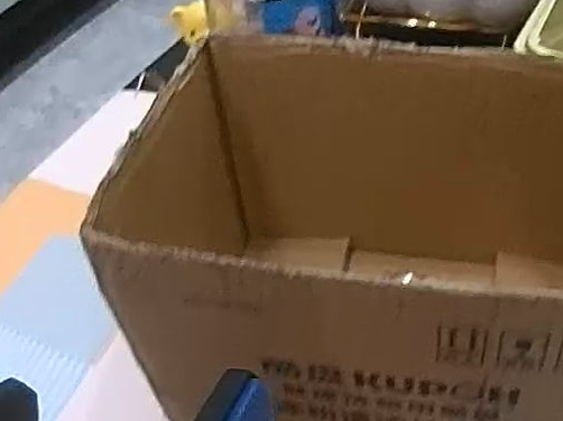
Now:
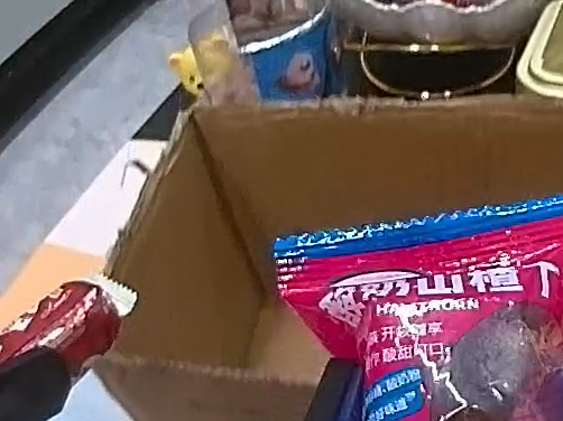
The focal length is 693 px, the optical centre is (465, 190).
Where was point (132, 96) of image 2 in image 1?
[112, 71]
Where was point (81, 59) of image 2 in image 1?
[65, 30]
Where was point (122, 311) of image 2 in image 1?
moved
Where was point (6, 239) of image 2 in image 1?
out of view
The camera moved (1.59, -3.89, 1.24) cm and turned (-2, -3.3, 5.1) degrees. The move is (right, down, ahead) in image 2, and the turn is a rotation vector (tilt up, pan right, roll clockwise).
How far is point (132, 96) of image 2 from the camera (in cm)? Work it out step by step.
Match in image 1: (112, 71)
Lens distortion: too large to triangulate
Depth ≈ 139.0 cm
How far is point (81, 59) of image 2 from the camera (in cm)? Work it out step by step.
Match in image 1: (65, 30)
Lens distortion: too large to triangulate
Depth ≈ 153.3 cm
